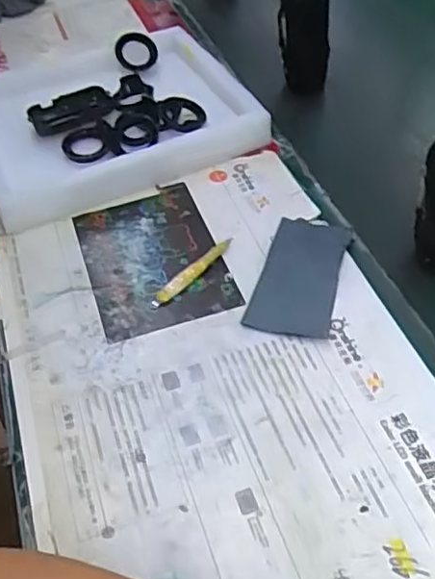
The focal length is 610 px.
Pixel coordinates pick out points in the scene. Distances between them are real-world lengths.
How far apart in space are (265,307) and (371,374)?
0.12m

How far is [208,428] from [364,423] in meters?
0.14

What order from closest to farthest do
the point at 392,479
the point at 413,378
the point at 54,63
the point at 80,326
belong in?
the point at 392,479
the point at 413,378
the point at 80,326
the point at 54,63

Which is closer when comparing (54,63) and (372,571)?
(372,571)

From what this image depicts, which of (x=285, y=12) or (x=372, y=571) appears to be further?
(x=285, y=12)

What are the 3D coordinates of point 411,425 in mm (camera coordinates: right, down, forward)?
(167, 117, 527)

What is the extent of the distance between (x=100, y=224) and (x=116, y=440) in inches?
11.17

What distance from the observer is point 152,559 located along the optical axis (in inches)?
18.13

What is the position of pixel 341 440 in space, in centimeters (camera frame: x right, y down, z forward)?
(10.6, 13.0, 52.2)

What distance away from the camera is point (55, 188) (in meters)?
0.75

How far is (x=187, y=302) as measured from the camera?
631 mm

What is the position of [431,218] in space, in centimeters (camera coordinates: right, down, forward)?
(21.3, -7.0, 61.3)

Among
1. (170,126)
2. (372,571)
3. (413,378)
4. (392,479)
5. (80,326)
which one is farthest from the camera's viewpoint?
(170,126)

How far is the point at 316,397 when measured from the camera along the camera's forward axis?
551mm

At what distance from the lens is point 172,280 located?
0.64 m

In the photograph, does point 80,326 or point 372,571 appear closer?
point 372,571

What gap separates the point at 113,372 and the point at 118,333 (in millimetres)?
49

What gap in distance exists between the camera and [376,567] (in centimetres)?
45.1

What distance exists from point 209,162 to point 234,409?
35.7 centimetres

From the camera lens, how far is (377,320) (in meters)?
0.60

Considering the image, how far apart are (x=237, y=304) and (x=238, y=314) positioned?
0.050ft

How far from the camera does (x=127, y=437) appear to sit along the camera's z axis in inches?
20.89

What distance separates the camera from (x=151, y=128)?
77.5 cm
